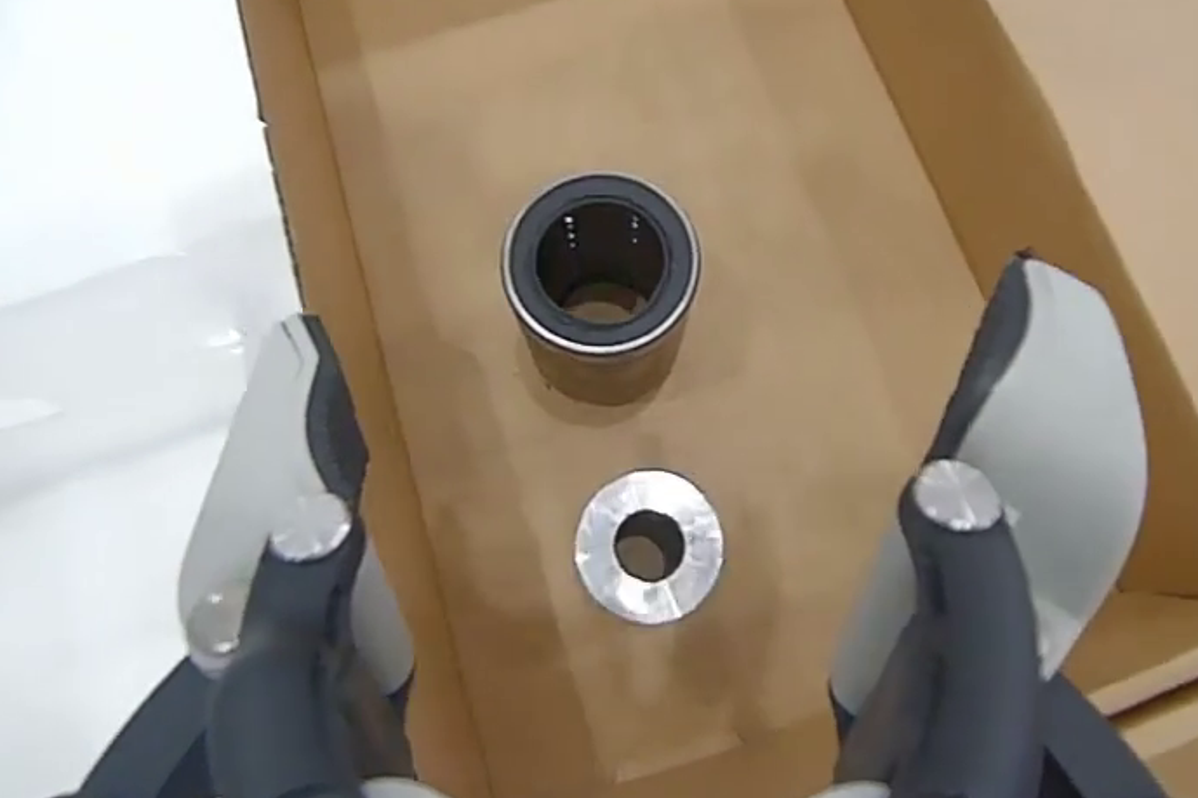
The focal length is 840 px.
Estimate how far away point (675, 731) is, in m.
0.242
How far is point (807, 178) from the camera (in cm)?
29.5
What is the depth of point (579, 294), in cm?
26.9
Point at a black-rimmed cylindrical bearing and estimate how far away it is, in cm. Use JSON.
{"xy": [602, 261], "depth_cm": 25.1}
